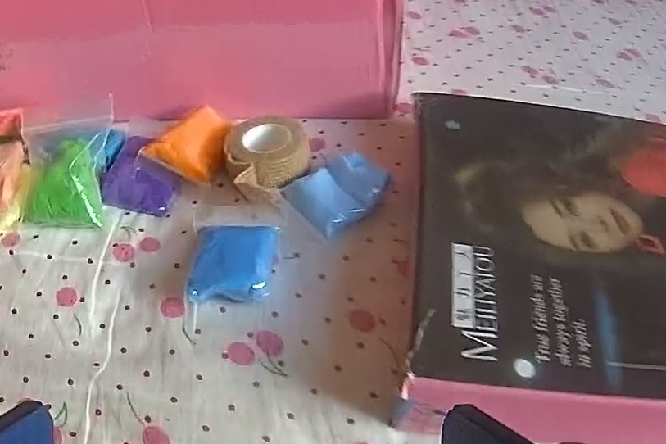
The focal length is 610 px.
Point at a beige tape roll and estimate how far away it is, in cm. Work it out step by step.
Position in the image: (269, 152)
Opposite edges: (226, 159), (310, 159)
Span in pixels = 310 - 226 = 84 px
Real span ~ 4.6 cm
Depth = focal length * real span / span in pixels = 610 * 4.6 / 84 = 33.4 cm
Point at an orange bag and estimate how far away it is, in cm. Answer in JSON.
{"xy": [192, 148], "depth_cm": 34.9}
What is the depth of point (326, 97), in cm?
37.5
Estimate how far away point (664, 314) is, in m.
0.22
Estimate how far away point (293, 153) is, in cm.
32.8
